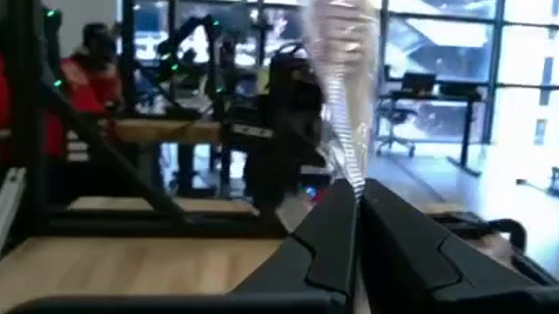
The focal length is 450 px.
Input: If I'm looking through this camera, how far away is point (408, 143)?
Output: Somewhere near 464.1 centimetres.
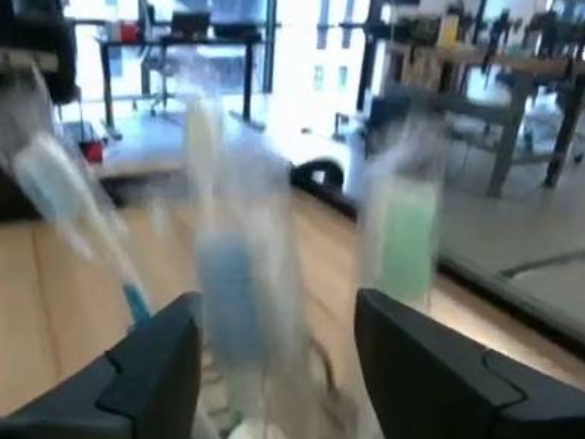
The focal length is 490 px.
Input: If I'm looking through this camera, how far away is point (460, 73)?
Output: Somewhere near 372.0 centimetres.
